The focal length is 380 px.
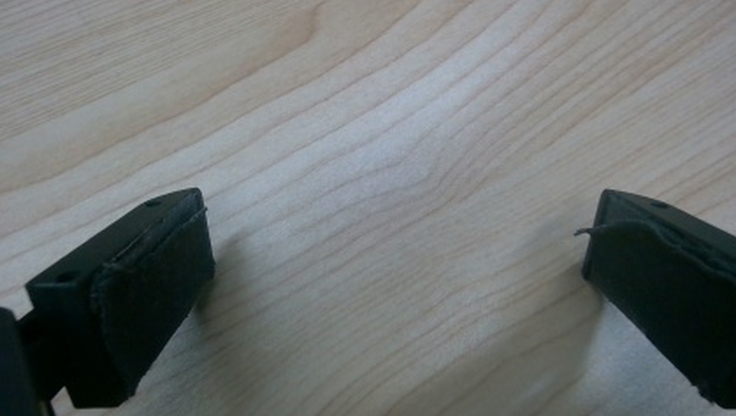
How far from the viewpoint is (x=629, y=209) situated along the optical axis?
0.07m

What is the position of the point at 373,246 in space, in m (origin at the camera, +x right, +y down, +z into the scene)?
(0.001, 0.010, 0.099)

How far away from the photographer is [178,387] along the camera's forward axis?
0.281ft

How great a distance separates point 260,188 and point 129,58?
6.7 centimetres

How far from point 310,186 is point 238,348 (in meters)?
0.04

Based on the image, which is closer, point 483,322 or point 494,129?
point 483,322

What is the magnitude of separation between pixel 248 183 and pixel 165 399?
5.5 centimetres

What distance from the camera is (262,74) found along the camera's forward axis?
12.1 cm

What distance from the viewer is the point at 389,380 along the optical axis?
0.283 ft

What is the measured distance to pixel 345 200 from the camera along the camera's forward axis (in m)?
0.10

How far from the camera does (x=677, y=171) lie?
107mm

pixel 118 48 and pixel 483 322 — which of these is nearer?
pixel 483 322

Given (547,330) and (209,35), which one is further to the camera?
(209,35)

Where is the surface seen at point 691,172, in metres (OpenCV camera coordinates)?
(0.092, -0.010, 0.107)

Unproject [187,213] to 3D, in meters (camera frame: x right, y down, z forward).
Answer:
(-0.037, 0.001, 0.078)

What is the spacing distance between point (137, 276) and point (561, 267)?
0.09 metres

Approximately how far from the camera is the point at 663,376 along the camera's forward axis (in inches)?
3.39

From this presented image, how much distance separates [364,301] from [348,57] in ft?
0.26

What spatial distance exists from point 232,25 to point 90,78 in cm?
4.8

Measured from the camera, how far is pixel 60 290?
0.05 meters

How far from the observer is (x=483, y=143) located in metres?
0.11
